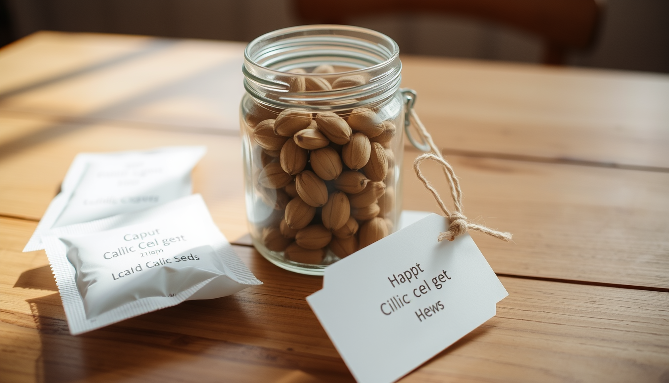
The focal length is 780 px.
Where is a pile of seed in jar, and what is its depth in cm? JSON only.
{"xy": [323, 177], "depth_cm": 38.1}
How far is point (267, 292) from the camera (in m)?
0.406
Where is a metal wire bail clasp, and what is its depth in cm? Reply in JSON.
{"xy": [407, 118], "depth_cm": 45.0}
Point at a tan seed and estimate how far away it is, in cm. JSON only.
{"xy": [304, 254], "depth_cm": 40.4}
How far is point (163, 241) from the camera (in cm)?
41.2
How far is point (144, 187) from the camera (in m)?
0.494
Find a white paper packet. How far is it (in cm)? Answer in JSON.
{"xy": [141, 263], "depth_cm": 39.3}
